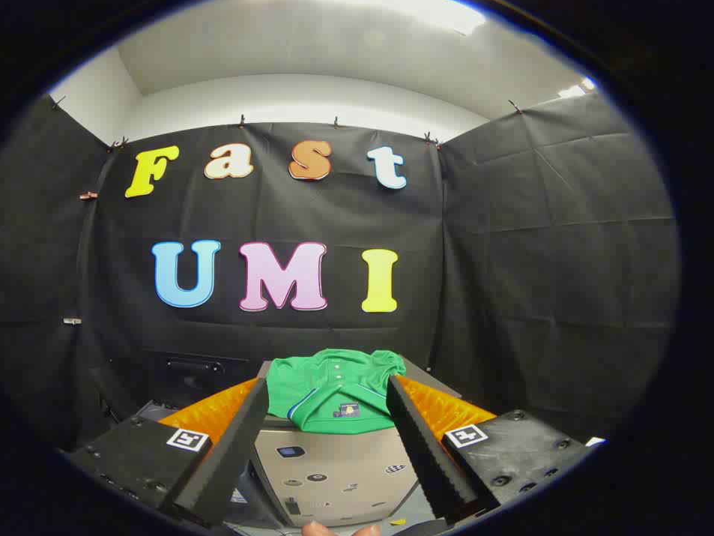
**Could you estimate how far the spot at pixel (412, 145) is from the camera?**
roughly 115.1 cm

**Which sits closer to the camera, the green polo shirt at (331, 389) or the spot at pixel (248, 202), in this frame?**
the green polo shirt at (331, 389)

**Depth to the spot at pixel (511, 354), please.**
roughly 72.6 cm

